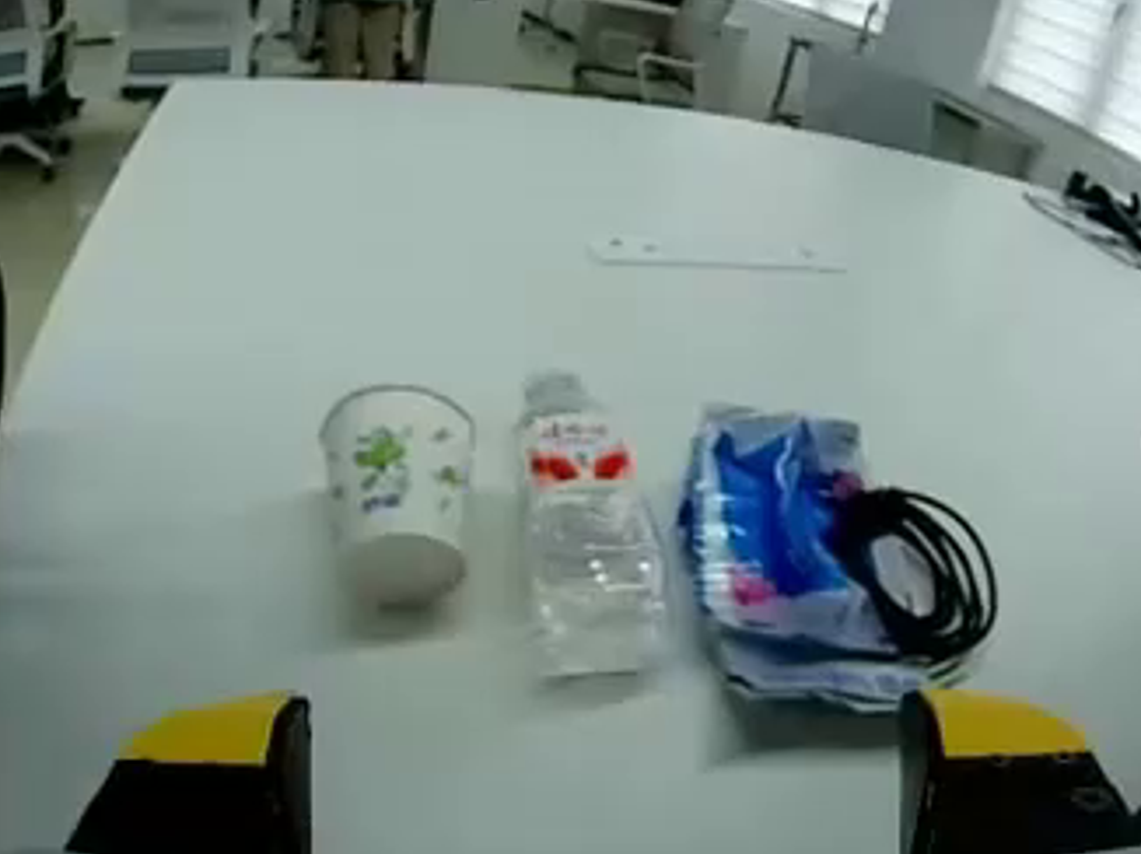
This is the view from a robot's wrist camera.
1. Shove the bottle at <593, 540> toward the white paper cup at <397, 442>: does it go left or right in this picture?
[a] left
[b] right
a
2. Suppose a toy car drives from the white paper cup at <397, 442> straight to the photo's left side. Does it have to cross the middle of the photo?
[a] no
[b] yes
a
